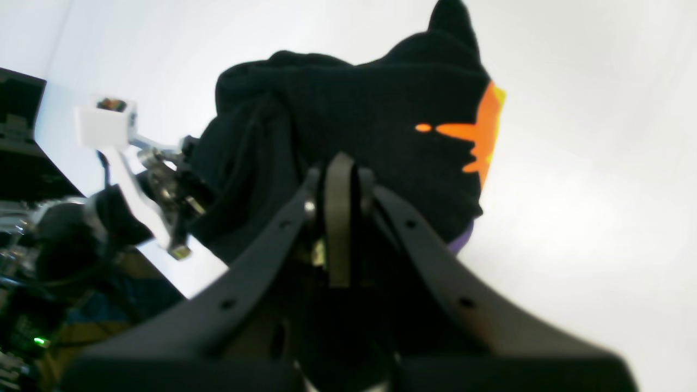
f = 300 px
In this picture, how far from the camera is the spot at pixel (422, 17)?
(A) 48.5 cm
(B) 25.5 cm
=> (B)
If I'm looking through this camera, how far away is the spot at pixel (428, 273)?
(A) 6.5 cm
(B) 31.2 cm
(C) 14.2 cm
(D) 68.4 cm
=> (A)
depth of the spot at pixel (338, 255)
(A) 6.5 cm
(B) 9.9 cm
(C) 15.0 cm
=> (B)
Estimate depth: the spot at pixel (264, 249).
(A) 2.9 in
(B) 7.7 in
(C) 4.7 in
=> (A)
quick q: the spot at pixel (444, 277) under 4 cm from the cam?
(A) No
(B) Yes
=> (A)
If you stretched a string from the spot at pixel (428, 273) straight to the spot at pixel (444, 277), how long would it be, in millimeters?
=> 3 mm.
